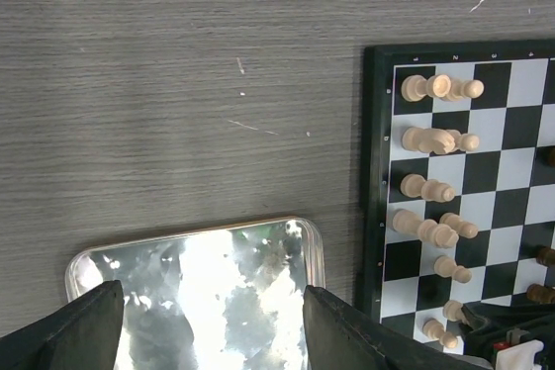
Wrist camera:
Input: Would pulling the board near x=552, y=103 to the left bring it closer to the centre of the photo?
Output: yes
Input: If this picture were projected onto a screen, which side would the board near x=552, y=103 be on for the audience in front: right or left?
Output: right
